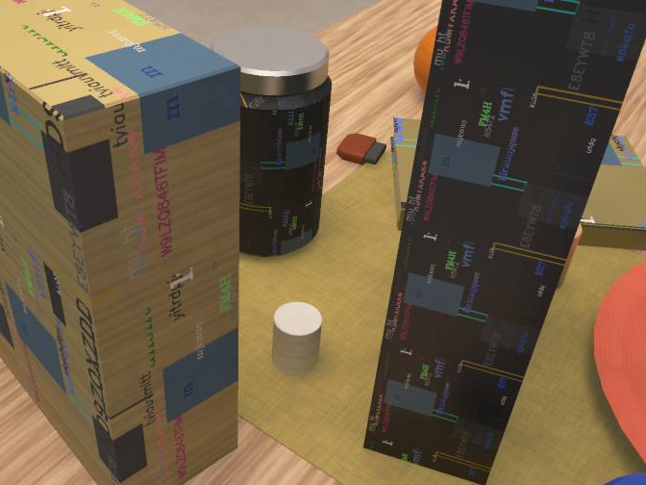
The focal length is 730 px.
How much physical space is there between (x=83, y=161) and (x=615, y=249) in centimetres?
39.3

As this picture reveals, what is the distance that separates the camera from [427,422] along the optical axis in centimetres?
32.5

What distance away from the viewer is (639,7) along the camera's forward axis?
0.203 m

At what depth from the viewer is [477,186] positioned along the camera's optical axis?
250 millimetres

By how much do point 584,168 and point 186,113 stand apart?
12.7 cm

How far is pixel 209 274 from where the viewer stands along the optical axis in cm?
26.6

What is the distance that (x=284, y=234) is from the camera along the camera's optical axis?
0.443 metres

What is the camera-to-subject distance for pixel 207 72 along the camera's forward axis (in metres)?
0.220

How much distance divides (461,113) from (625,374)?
0.703ft

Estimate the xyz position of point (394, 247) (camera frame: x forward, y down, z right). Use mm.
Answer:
(476, 3, 47)

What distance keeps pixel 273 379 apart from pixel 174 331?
0.396ft

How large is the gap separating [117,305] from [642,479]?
0.558 ft

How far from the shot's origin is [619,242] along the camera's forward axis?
0.491 metres

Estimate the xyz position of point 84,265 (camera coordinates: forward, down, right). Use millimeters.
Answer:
(223, 7, -74)

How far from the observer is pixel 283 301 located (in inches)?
16.80

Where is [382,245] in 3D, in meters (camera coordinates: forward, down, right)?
(0.477, 0.002, 0.039)

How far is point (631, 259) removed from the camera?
19.13 inches

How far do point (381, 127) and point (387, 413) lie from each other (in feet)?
1.074
